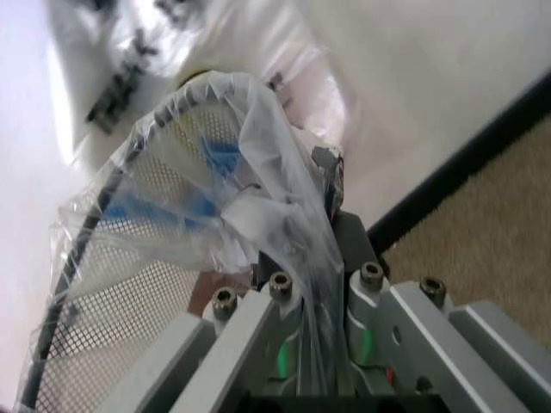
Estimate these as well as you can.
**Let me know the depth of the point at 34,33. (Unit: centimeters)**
37.1 cm.

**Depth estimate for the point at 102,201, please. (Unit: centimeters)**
20.4 cm.

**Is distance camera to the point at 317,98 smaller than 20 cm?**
No.

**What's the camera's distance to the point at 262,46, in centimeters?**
33.4 cm.

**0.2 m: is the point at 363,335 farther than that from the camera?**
No.

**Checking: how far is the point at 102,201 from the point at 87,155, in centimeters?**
17.2 cm.

